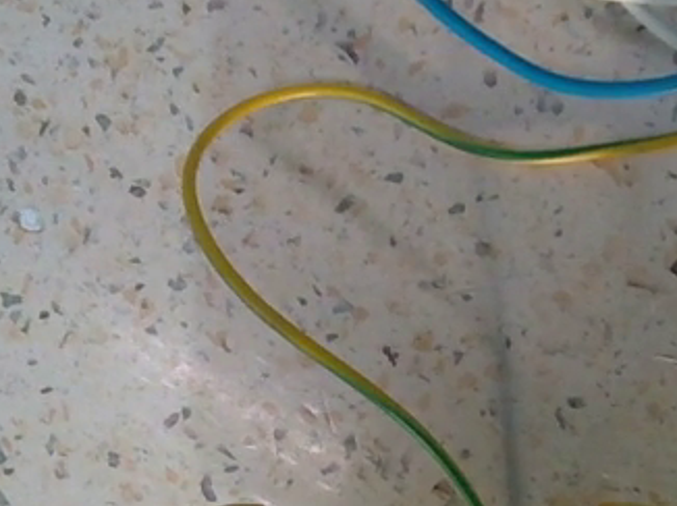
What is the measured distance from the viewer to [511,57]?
0.103 meters

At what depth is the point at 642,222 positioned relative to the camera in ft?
0.335

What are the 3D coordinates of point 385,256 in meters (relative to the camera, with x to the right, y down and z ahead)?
(0.007, 0.000, 0.115)

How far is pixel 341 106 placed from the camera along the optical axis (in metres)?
0.117

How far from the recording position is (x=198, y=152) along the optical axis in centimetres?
11.7

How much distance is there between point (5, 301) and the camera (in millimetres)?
138

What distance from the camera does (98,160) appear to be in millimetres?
132

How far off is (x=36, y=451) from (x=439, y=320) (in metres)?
0.071

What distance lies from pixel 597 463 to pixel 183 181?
0.236 ft

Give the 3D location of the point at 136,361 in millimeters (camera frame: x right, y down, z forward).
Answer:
(-31, 17, 130)

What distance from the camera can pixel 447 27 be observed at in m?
0.107

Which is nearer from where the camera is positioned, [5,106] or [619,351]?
[619,351]

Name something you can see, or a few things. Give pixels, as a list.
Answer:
- yellow-green strand (354, 382)

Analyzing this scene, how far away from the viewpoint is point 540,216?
107 millimetres

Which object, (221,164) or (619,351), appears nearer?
(619,351)

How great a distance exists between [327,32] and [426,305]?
4.2 cm
